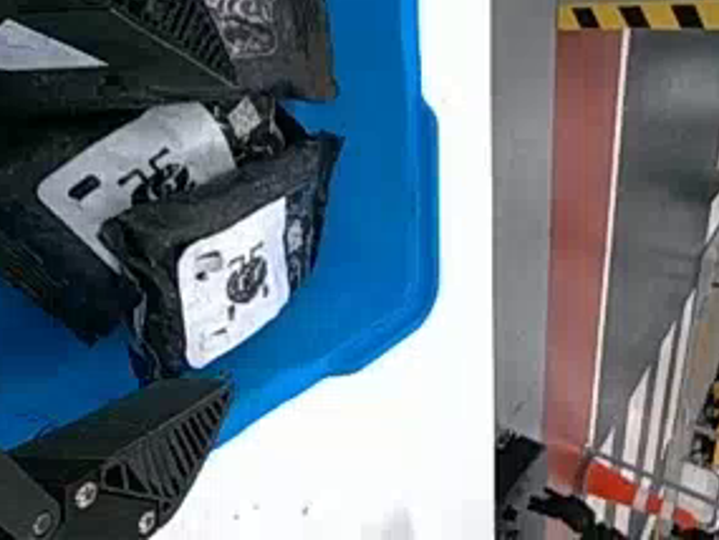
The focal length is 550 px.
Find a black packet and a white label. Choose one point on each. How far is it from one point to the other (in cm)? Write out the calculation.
Black packet: at (218, 246), depth ≈ 20.8 cm
White label: at (162, 155), depth ≈ 20.8 cm
Gap across the image ≈ 4.1 cm
Depth gap = 20.8 - 20.8 = 0.0 cm
Distance = √(gap across the image² + depth gap²) = √(4.1² + 0.0²) = 4.1 cm
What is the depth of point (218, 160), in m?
0.228
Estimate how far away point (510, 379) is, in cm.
250.1
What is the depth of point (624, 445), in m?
4.816
